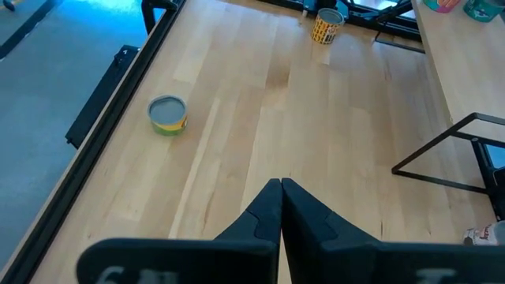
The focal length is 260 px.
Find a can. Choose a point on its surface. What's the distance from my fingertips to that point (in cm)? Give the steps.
Where the fingertips would meet: at (278, 189), depth: about 11.0 cm
Can: at (167, 113), depth: about 43.9 cm
Forward = object depth - fingertip depth = 43.9 - 11.0 = 32.9 cm
Right of the fingertips: about -16.0 cm
Down from the fingertips: about -7.2 cm
Distance = sqrt(forward^2 + right^2 + down^2) = sqrt(32.9^2 + (-16.0)^2 + (-7.2)^2) = 37.3 cm
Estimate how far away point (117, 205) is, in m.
0.378
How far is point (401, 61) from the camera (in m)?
0.670
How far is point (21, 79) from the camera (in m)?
1.440
